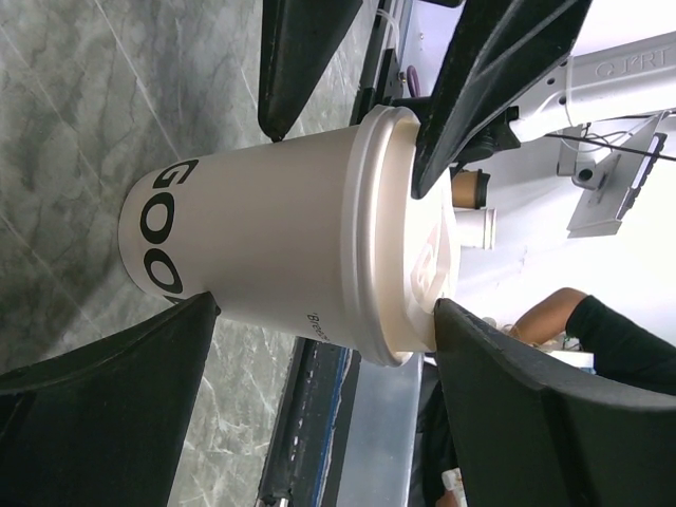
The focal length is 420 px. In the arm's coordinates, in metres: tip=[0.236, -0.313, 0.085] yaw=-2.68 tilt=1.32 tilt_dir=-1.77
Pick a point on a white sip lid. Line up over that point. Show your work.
White sip lid: at (405, 256)
Where the gripper would land: (320, 305)
Error right in the picture ≈ -0.020 m, ignoring height (the point only appears right of the landing spot because of the viewpoint)
Error up in the picture ≈ 0.018 m
Picture right, in the arm's axes = (cos(yaw), sin(yaw)) = (cos(-2.68), sin(-2.68)) = (-0.895, -0.445)
Picture up, in the arm's axes = (-sin(yaw), cos(yaw)) = (0.445, -0.895)
Move = error right × picture right + error up × picture up = -0.020 × (-0.895, -0.445) + 0.018 × (0.445, -0.895) = (0.026, -0.007) m
Goal = tip + move = (0.236, -0.313) + (0.026, -0.007) = (0.262, -0.320) m
Length of the move = √(0.026² + (-0.007)²) = 0.027 m
Lined up before moving (within 0.02 m)? 0.027 ≥ 0.02, so no
